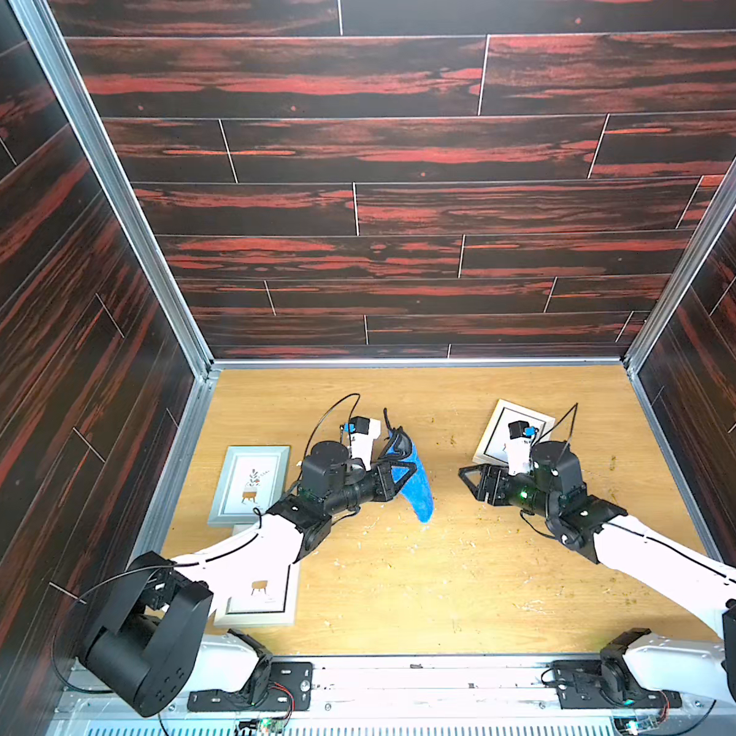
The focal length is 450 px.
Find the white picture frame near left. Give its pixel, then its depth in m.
(272, 597), 0.839 m
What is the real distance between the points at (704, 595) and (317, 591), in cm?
62.6
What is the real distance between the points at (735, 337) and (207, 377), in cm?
123.5
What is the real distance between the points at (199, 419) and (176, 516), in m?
0.27
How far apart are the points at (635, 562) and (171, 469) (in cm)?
98.5
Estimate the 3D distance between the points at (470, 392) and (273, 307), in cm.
54.4
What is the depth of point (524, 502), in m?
0.73
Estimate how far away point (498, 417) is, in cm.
109.5
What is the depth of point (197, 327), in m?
1.18
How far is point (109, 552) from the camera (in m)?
0.87
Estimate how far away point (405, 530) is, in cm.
93.1
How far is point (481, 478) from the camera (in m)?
0.76
